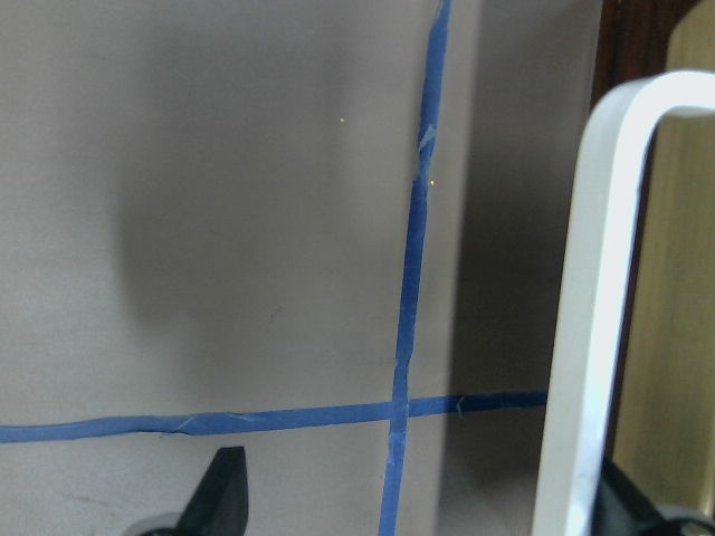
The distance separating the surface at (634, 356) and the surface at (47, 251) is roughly 232 mm.
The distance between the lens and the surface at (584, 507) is 133 mm.
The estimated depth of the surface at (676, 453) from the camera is 165 mm.
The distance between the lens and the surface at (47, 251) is 219 mm.
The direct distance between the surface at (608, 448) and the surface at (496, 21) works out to 206 mm.
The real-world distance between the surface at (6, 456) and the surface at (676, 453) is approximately 267 mm.
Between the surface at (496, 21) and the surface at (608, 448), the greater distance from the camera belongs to the surface at (496, 21).
